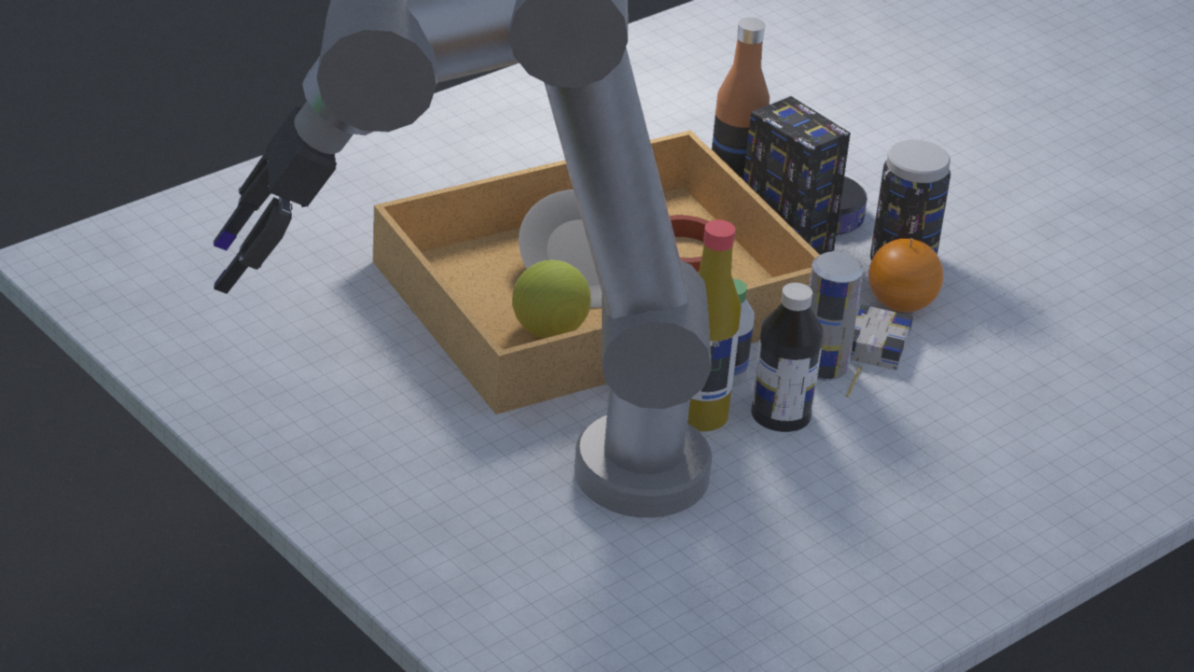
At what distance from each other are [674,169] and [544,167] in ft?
0.582

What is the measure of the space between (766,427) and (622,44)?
0.576m

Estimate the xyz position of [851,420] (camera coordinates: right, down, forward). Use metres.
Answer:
(0.264, 0.088, 2.814)

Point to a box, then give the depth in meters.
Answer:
(798, 168), 2.967 meters

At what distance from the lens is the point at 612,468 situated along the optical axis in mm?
2669

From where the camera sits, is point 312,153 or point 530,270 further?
point 530,270

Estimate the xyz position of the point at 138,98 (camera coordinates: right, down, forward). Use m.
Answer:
(-0.795, -0.412, 4.708)

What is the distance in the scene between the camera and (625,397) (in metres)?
2.588

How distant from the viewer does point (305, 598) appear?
3694mm

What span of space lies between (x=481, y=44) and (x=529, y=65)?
0.150ft

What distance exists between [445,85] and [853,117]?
1622 mm

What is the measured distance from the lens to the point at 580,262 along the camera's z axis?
2.978 meters

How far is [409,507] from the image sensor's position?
2655 mm

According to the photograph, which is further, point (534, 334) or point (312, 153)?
point (534, 334)

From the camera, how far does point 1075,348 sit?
2944 millimetres

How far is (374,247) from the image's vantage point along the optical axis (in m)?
2.975

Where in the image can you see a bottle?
(787, 363)

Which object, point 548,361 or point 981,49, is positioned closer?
point 548,361

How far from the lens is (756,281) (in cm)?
300.3
